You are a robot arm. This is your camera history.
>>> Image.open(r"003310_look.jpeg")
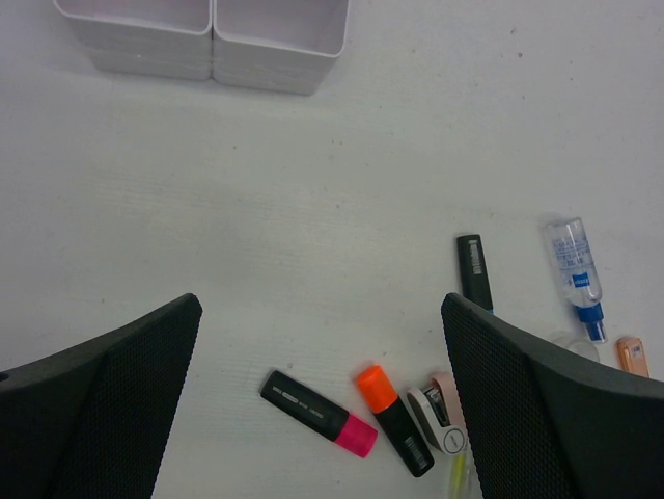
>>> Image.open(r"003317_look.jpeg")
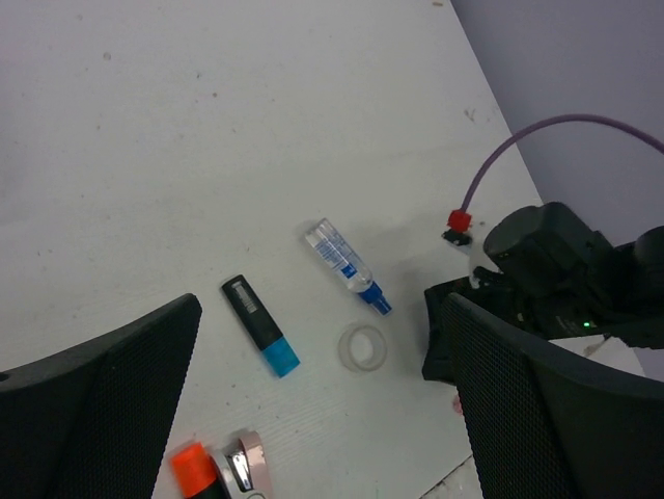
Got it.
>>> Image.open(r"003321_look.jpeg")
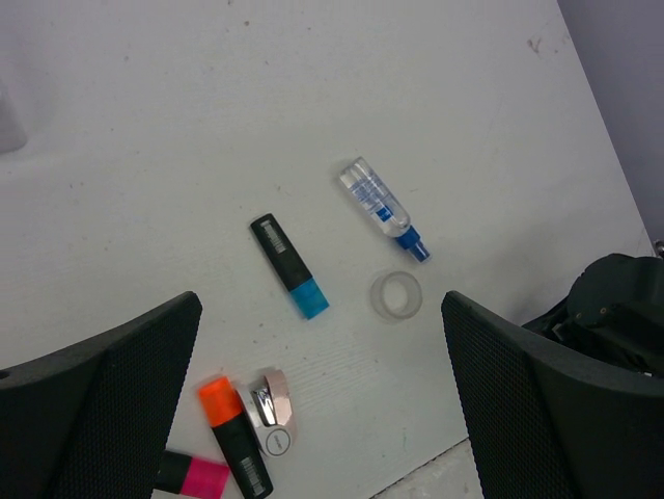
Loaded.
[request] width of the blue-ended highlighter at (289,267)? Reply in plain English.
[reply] The blue-ended highlighter at (289,267): about 26 mm.
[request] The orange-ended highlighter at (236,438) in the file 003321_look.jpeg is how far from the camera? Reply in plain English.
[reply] Maybe 329 mm.
